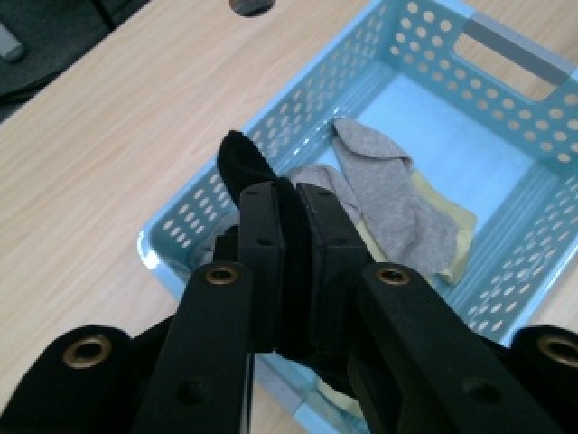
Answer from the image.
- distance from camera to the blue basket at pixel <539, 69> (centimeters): 29.6
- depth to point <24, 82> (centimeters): 112.8
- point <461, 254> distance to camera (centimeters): 32.2
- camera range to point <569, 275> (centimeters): 33.0
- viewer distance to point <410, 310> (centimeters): 6.9
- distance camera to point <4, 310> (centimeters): 31.5
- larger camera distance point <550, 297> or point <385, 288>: point <550, 297>
